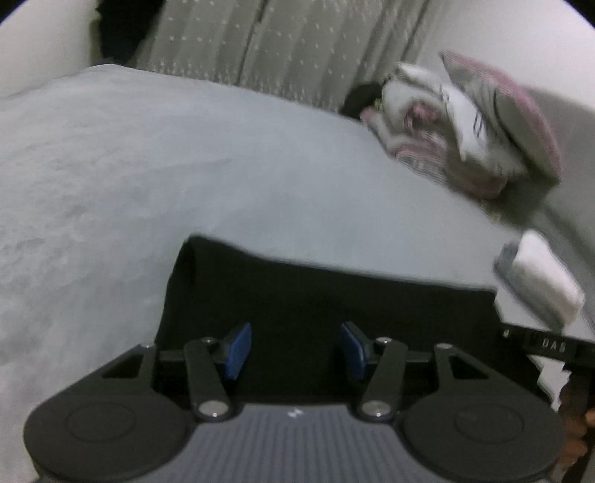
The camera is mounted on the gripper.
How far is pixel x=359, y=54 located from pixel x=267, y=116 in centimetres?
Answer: 190.2
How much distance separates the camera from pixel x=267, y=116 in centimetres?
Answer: 69.6
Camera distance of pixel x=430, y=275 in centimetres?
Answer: 31.2
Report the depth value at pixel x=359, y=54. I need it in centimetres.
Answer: 185.3
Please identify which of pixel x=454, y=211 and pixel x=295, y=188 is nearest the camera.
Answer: pixel x=295, y=188
